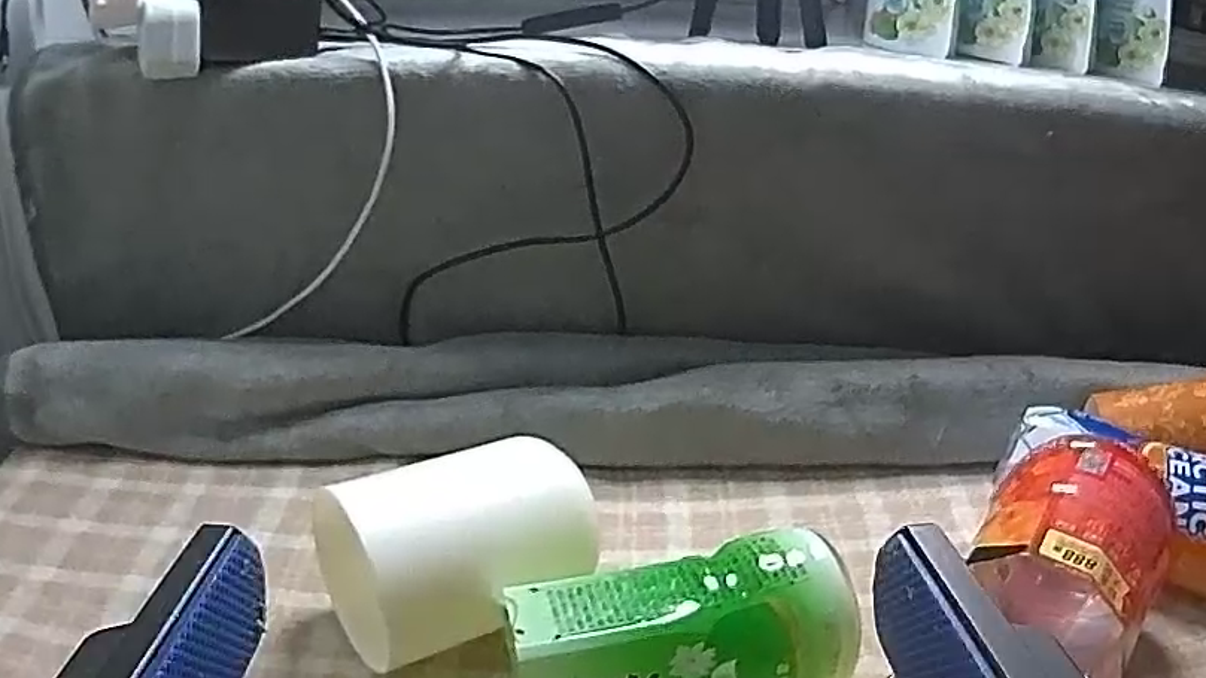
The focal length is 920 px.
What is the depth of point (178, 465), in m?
0.430
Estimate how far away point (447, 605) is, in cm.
29.7
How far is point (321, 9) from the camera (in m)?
0.454
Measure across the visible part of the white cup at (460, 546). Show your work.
True span ≈ 6.5 cm
Edge pixels: (433, 459), (487, 632)
Span in pixels = sqrt((487 - 433)^2 + (632 - 459)^2) = 181 px
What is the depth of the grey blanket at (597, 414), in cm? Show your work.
True span ≈ 6.5 cm
Edge pixels: (597, 466), (599, 337)
Span in pixels = sqrt((599 - 597)^2 + (466 - 337)^2) = 129 px
Distance = focal length * true span / span in pixels = 920 * 6.5 / 129 = 46.4 cm
